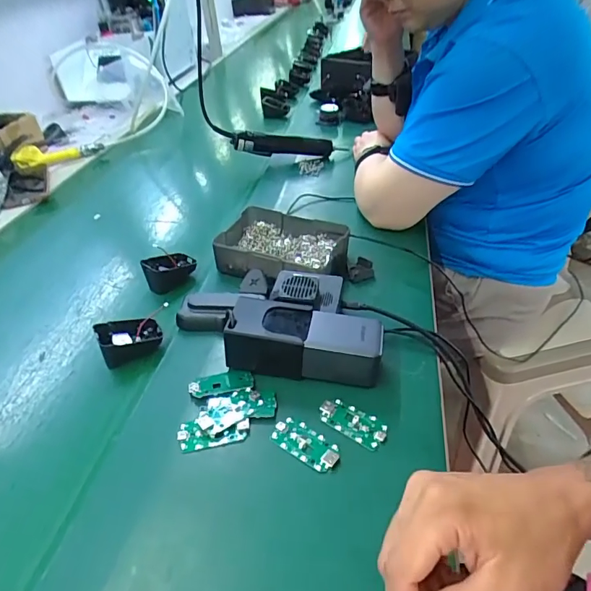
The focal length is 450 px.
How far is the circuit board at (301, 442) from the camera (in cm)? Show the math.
Edge pixels: (275, 424), (337, 463)
Real size across the line of sight ≈ 6.6 cm
Size in pixels = √((337 - 275)² + (463 - 424)²) = 73 px
Distance from the camera = focal length × real size / size in pixels = 450 × 6.6 / 73 = 40.7 cm
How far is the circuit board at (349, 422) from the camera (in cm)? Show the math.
Edge pixels: (322, 404), (385, 441)
Real size across the line of sight ≈ 6.9 cm
Size in pixels = √((385 - 322)² + (441 - 404)²) = 73 px
Distance from the camera = focal length × real size / size in pixels = 450 × 6.9 / 73 = 42.5 cm
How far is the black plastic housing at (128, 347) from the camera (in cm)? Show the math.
Edge pixels: (99, 348), (160, 327)
Real size across the line of sight ≈ 7.2 cm
Size in pixels = √((160 - 99)² + (348 - 327)²) = 65 px
Distance from the camera = focal length × real size / size in pixels = 450 × 7.2 / 65 = 49.8 cm
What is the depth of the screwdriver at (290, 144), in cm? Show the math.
Edge pixels: (231, 139), (348, 151)
Real size across the line of sight ≈ 23.1 cm
Size in pixels = √((348 - 231)² + (151 - 139)²) = 118 px
Distance from the camera = focal length × real size / size in pixels = 450 × 23.1 / 118 = 88.1 cm
